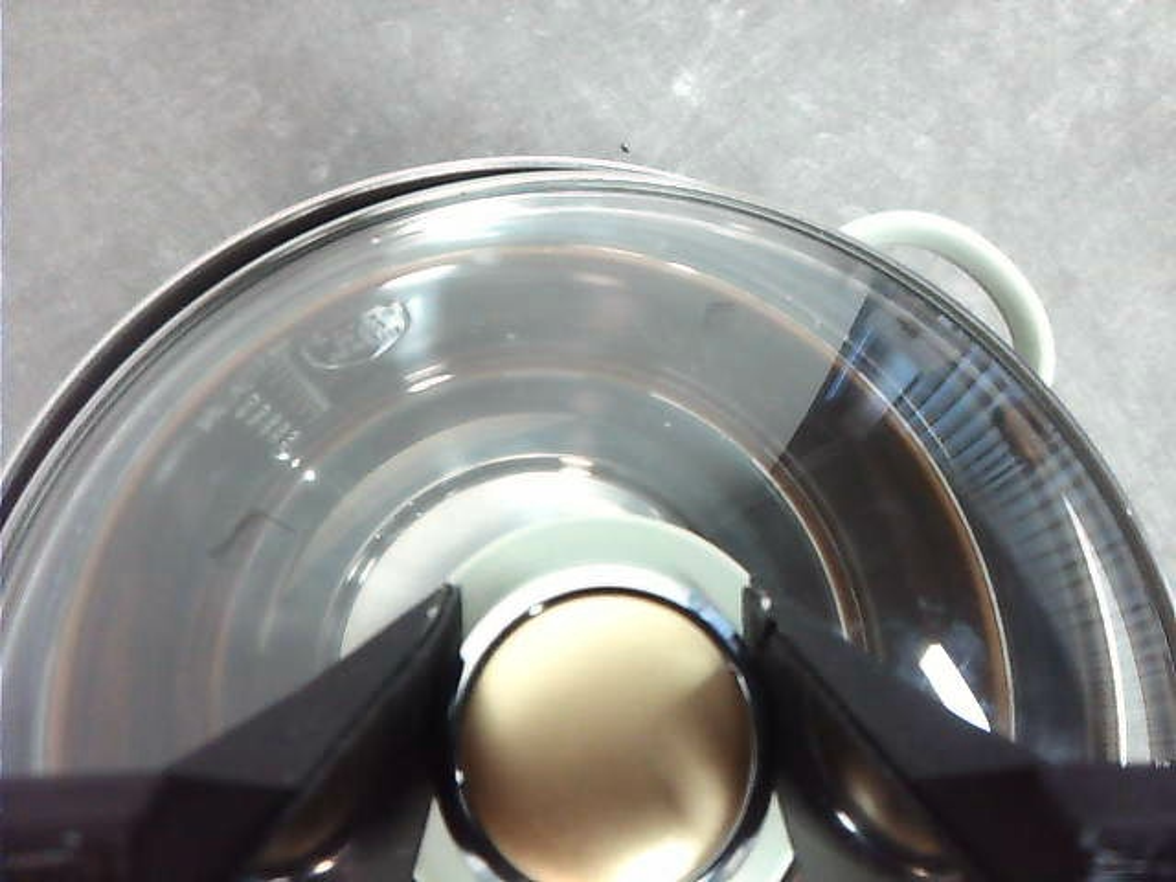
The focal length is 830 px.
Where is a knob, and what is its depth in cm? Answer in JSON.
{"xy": [607, 737], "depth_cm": 10.4}
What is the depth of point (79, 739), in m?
0.161
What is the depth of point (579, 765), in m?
0.104
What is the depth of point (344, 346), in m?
0.175
